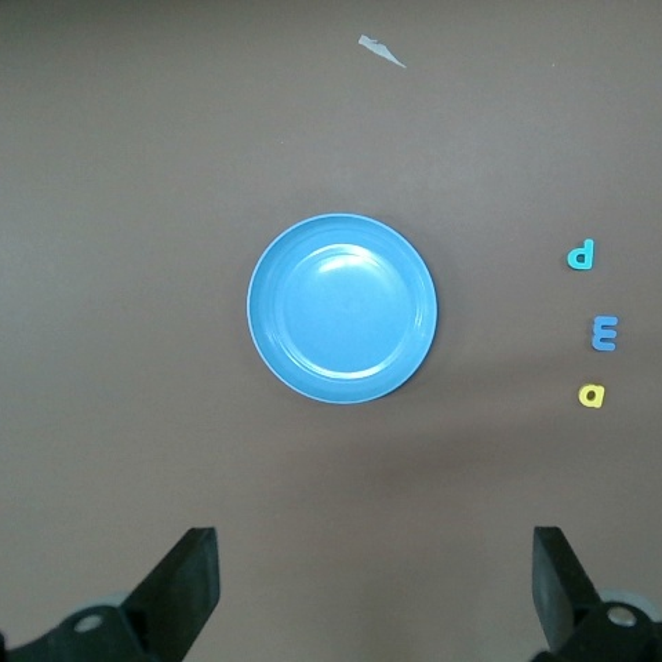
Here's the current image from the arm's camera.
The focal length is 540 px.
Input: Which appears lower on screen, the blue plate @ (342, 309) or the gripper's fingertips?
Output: the gripper's fingertips
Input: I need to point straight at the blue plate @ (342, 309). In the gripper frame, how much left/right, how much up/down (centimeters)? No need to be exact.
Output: left by 6 centimeters and up by 6 centimeters
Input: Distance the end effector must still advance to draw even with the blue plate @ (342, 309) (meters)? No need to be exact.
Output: 0.41 meters
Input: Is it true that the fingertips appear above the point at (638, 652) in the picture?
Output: yes
